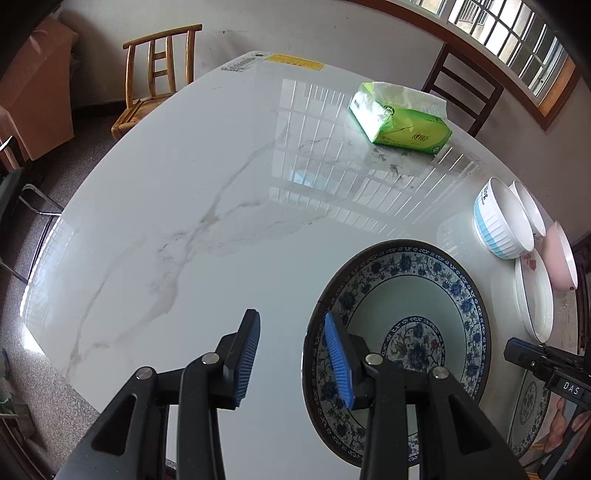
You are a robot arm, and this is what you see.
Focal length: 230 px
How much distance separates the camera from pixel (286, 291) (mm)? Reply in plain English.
Pixel (286, 291) sits 173 millimeters from the camera.
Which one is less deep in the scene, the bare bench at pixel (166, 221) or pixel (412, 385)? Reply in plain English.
Out of the bare bench at pixel (166, 221) and pixel (412, 385), closest to the camera is pixel (412, 385).
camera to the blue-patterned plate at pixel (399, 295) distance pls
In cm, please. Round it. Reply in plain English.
The depth of the blue-patterned plate at pixel (399, 295) is 18 centimeters.
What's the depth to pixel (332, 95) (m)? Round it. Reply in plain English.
The estimated depth of pixel (332, 95) from the camera is 0.32 meters.
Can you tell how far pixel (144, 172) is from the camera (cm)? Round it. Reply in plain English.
From the viewpoint of this photo, pixel (144, 172) is 20 centimeters away.
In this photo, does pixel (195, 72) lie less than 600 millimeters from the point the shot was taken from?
No
